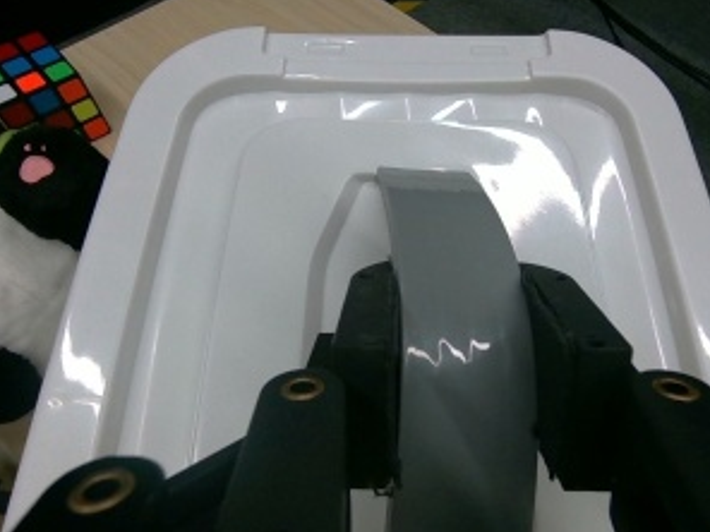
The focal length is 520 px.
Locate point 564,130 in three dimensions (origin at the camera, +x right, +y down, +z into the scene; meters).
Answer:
(0.069, -0.044, 0.164)

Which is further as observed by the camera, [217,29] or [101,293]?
[217,29]

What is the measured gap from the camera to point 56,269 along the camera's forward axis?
0.867 ft

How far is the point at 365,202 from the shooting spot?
15.2cm

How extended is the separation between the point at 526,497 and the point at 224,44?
165 mm

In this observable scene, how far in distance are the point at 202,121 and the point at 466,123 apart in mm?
85

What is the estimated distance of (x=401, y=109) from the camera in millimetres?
170

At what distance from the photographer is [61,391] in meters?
0.114

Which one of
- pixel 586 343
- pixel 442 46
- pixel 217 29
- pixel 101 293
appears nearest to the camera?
pixel 586 343

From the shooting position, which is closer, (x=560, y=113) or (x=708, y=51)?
(x=560, y=113)

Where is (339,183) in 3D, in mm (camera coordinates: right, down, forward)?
(-4, -25, 159)

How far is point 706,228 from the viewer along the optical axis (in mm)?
136

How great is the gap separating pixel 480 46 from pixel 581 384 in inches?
5.45

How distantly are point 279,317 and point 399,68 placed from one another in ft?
0.301

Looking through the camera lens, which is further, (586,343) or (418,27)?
(418,27)

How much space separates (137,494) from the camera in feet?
0.191

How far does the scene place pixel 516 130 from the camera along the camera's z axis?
0.542 feet

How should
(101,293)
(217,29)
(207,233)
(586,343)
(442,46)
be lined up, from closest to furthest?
(586,343) < (101,293) < (207,233) < (442,46) < (217,29)

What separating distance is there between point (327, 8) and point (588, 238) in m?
0.433

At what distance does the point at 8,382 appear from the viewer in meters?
0.256

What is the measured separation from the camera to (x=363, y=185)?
157 millimetres

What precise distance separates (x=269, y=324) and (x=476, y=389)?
6.9 centimetres

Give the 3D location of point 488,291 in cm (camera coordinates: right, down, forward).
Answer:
(2.3, 0.4, 8.8)
